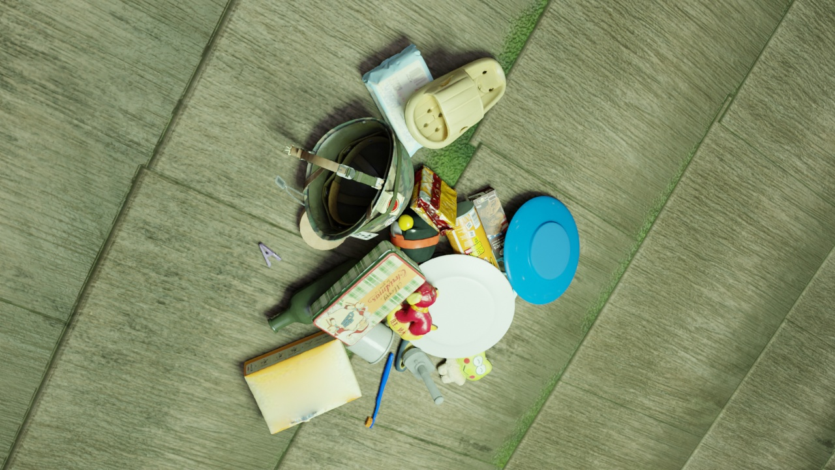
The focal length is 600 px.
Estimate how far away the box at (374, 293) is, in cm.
110.9
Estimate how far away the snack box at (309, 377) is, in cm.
119.4
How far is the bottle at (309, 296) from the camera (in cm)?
115.5
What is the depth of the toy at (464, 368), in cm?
130.3
